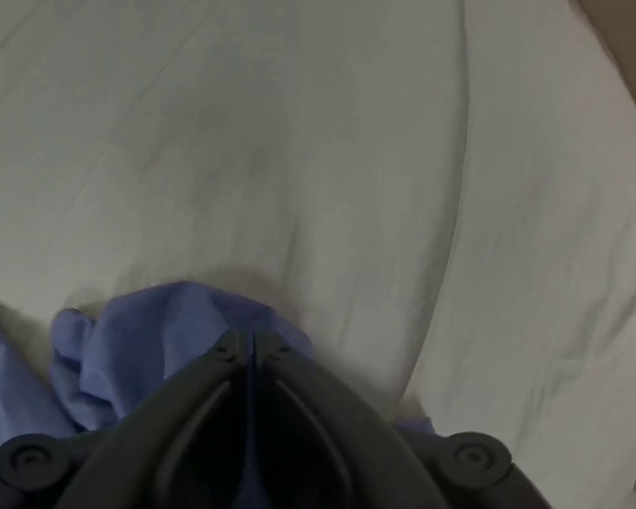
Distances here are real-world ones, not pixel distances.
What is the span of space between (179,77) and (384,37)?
161mm

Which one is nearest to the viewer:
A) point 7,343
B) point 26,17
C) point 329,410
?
point 329,410

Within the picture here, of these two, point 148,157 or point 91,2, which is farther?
point 91,2

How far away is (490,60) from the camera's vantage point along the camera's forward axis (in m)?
0.216

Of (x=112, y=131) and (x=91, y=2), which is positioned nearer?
(x=112, y=131)

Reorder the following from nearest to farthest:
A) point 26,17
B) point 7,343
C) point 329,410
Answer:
point 329,410 → point 7,343 → point 26,17

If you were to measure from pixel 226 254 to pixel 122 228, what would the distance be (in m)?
0.063

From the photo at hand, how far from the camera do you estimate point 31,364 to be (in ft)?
0.414

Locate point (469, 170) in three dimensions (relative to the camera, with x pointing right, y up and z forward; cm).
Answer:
(10.0, 4.9, 18.6)

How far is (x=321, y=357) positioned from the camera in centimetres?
15.3

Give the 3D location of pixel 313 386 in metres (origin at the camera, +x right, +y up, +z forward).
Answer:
(0.000, -0.035, 0.080)

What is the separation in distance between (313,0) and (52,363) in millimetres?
328

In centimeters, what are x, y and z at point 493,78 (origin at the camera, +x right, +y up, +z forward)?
(15.5, 13.5, 21.1)

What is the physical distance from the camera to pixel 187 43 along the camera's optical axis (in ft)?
0.597

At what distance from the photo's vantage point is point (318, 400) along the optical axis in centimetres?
7.5

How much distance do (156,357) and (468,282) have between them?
17.0cm

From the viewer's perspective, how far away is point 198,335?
137 mm

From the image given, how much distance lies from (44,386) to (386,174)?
0.778 ft

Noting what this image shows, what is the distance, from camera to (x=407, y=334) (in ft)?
0.525

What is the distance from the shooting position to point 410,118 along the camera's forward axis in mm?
188

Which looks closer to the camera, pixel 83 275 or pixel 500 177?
pixel 83 275

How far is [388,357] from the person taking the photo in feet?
0.515

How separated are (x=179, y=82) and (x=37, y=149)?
120 mm
